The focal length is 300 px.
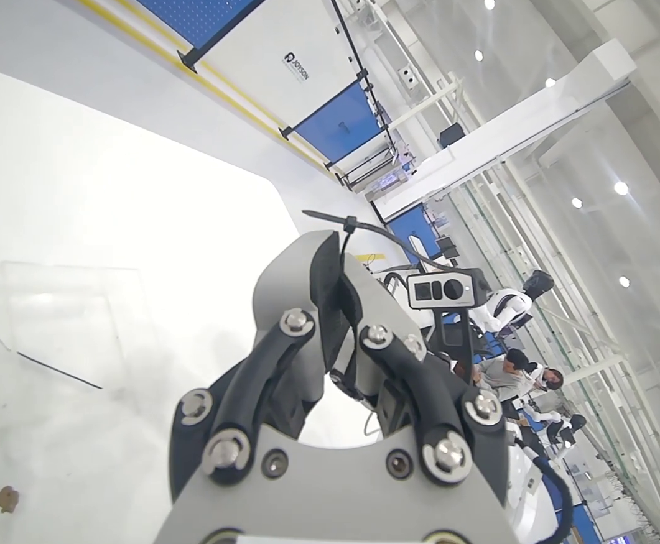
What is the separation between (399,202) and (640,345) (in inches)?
169.43

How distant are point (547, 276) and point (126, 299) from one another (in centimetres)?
271.2

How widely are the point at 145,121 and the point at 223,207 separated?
4.510 feet

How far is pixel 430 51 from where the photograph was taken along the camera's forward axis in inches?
185.24

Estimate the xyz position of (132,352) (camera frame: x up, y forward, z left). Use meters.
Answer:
(-0.069, 0.258, 0.171)

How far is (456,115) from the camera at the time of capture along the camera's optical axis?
4729mm

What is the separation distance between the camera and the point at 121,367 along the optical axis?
0.25 m

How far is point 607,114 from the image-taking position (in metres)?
3.29

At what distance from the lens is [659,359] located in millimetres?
3963

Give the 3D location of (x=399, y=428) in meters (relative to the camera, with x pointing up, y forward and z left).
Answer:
(-0.041, 0.079, -0.018)

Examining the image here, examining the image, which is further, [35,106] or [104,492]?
[35,106]

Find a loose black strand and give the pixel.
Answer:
(56,371)

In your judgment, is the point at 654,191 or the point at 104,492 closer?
the point at 104,492

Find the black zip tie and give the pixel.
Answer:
[349, 223]

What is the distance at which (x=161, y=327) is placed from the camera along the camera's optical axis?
0.965 ft

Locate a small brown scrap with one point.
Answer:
[7,499]

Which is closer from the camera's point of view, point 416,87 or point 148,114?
point 148,114

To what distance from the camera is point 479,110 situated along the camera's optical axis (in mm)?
4610

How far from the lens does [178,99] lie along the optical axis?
1.79m

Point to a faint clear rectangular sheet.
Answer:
(56, 299)

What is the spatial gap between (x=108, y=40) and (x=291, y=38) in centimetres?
126.2
